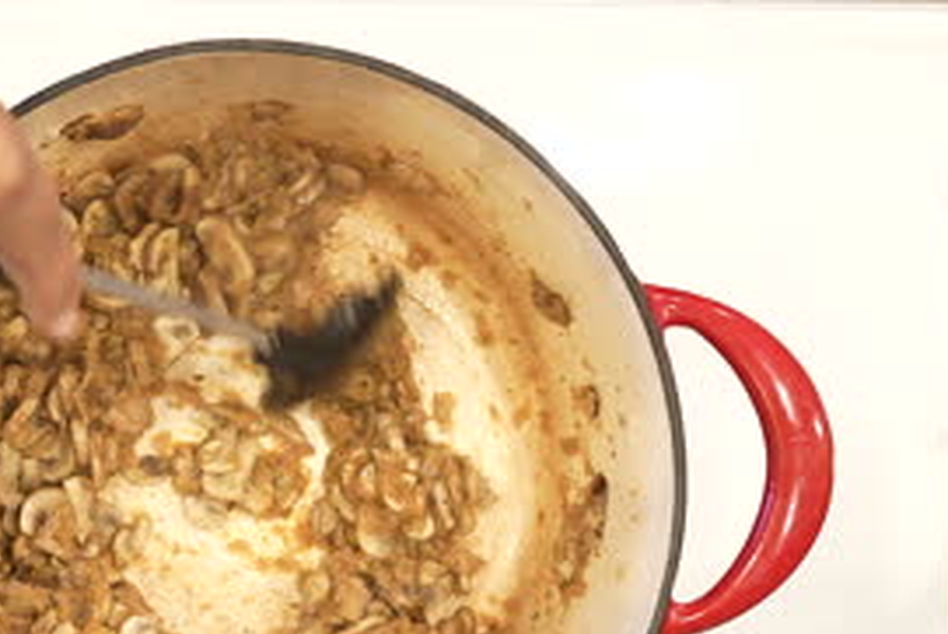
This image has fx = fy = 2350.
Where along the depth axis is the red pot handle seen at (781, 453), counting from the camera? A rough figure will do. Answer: It's 28 in away.
